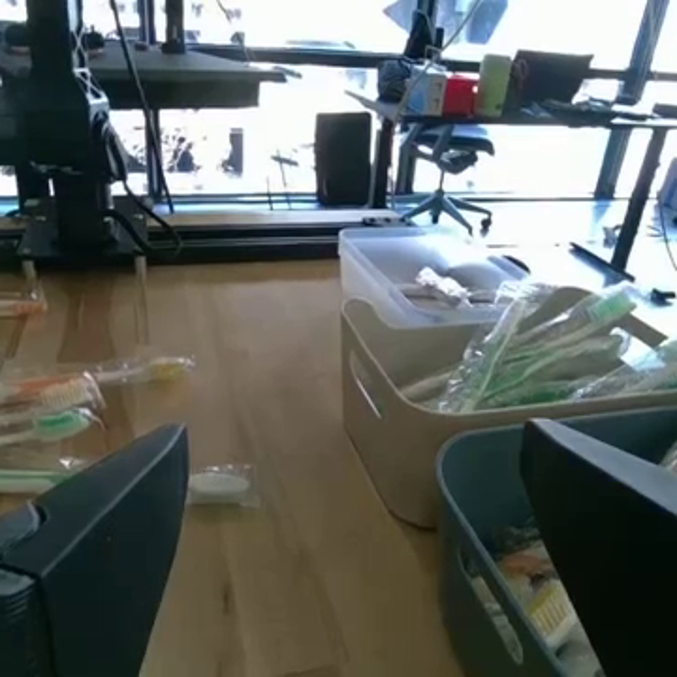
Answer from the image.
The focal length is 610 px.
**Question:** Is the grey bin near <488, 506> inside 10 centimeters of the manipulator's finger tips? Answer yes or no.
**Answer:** no

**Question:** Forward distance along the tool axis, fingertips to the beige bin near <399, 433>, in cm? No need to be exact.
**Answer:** 17 centimeters

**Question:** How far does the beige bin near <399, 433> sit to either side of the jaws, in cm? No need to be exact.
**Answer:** 3 centimeters to the right

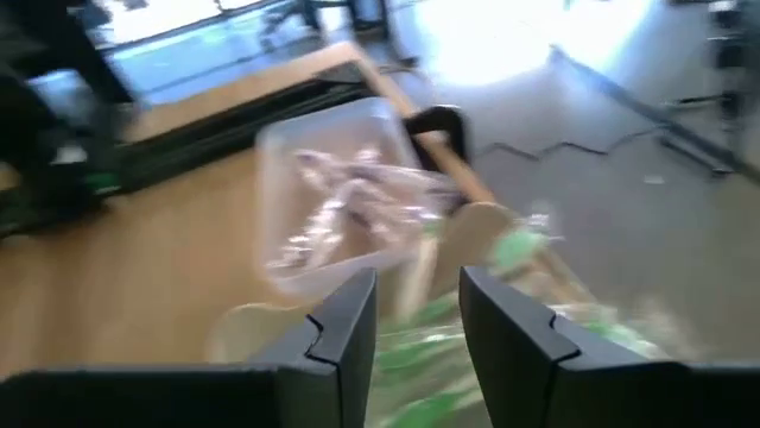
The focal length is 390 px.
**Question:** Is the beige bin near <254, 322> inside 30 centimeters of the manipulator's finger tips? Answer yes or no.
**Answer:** yes

